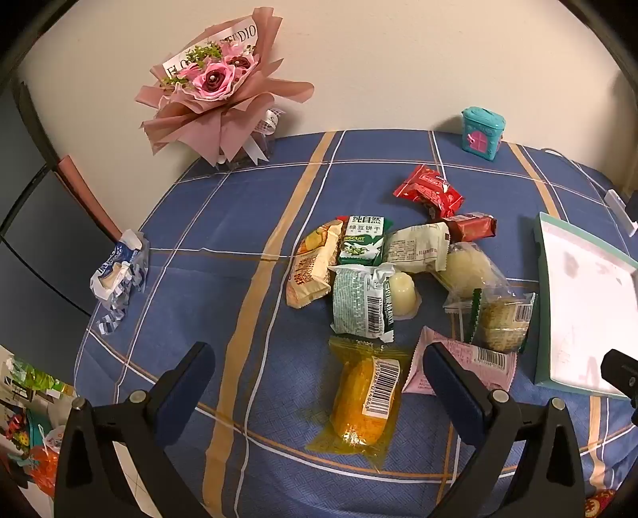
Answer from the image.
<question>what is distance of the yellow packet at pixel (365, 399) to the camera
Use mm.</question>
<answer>162 millimeters</answer>
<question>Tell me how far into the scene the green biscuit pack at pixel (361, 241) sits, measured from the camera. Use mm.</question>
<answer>256 millimeters</answer>
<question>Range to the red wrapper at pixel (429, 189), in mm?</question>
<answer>273 millimeters</answer>
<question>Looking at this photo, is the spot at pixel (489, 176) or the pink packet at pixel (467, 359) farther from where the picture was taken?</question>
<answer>the spot at pixel (489, 176)</answer>
